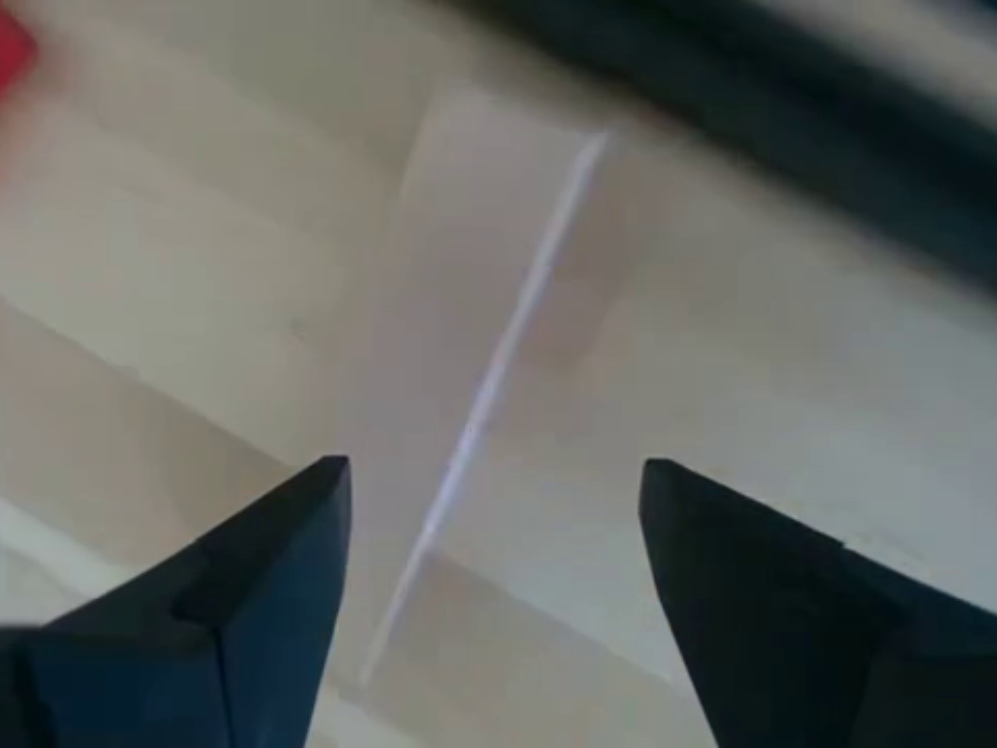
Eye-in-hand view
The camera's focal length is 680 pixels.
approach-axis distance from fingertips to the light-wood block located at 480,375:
34mm
